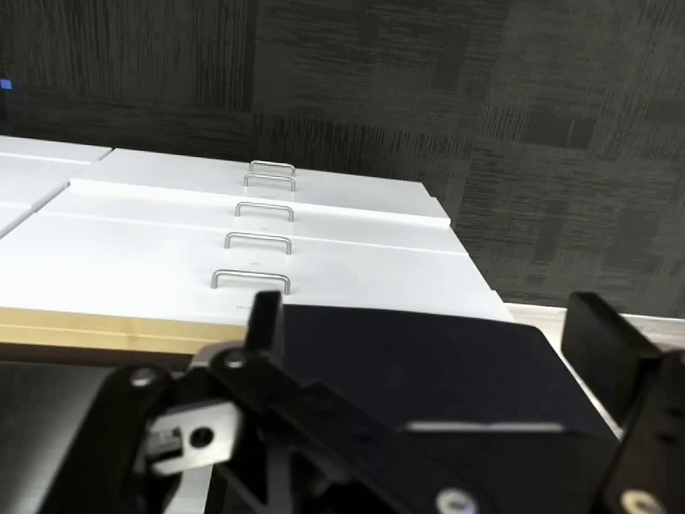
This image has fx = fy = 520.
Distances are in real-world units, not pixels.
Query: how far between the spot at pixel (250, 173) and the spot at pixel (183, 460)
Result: 113.8 cm.
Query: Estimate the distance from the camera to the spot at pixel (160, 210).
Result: 98.6 cm.
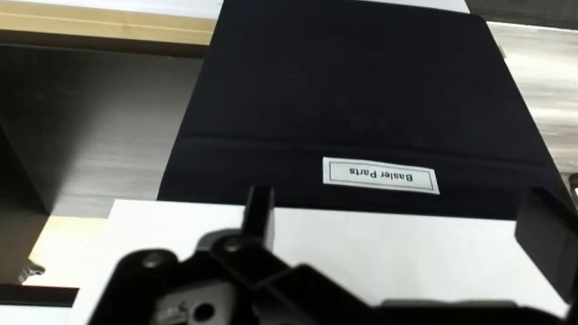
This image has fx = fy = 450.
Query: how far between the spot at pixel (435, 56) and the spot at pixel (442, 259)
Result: 29.1 cm.
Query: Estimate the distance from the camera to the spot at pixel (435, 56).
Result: 48.2 cm.
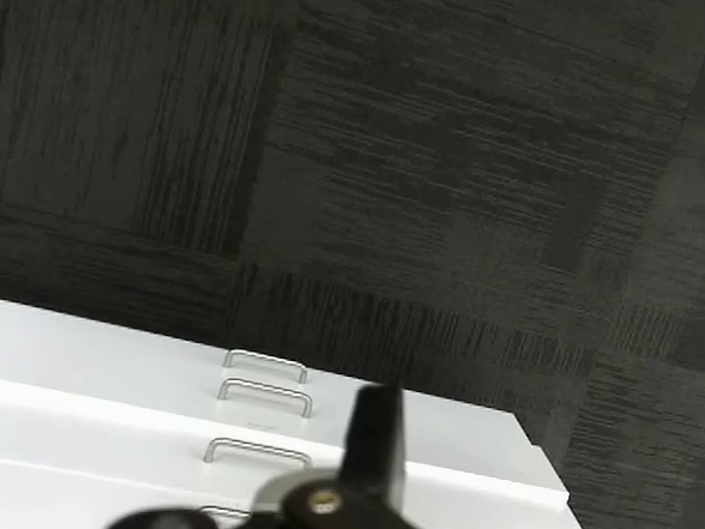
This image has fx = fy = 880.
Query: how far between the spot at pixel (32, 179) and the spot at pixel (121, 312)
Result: 23.3 cm.
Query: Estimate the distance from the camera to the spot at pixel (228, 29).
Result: 136.1 cm.
